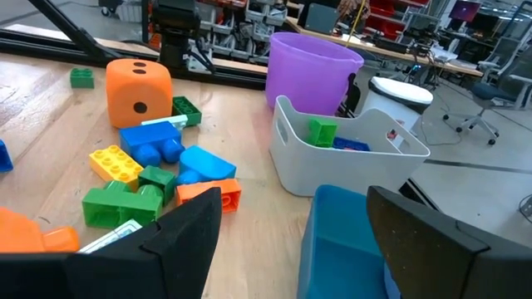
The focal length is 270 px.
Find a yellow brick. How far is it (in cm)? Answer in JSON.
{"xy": [113, 164], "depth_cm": 28.7}
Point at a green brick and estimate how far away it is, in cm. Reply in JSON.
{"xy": [184, 107], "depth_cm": 42.3}
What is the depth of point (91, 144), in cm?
33.8
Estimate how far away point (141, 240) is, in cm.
6.3
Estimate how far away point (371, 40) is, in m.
2.351
